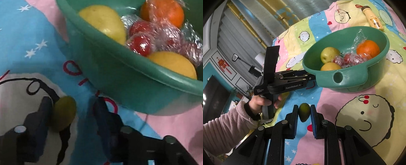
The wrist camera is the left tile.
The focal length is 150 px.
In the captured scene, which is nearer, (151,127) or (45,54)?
(151,127)

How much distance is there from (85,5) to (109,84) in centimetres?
10.4

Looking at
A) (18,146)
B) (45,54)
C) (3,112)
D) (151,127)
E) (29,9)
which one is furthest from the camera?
(29,9)

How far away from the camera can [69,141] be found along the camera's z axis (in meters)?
0.11

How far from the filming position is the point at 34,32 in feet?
0.53

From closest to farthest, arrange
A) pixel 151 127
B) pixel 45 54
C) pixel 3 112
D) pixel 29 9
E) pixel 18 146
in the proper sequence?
1. pixel 18 146
2. pixel 3 112
3. pixel 151 127
4. pixel 45 54
5. pixel 29 9

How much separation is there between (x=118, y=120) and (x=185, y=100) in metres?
0.04

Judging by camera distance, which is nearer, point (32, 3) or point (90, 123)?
point (90, 123)

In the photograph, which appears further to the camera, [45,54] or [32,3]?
[32,3]

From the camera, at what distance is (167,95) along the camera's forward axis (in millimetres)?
78

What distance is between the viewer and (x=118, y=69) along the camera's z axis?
0.267ft

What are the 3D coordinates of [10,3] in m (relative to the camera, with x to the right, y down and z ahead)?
(-0.154, -0.135, 0.196)

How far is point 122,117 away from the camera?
0.13 metres

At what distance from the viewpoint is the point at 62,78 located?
0.14m

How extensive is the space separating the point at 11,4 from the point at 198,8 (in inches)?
11.93

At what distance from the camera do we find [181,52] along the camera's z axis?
0.16m

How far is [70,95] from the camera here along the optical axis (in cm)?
13.0

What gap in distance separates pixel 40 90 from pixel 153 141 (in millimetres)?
100

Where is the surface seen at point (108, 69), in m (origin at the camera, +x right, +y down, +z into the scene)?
(0.004, -0.008, 0.089)

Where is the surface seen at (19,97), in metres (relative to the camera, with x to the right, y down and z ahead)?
(-0.071, 0.015, 0.117)

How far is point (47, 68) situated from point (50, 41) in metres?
0.04

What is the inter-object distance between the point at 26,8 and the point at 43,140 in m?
0.20

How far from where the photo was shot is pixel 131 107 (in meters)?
0.12
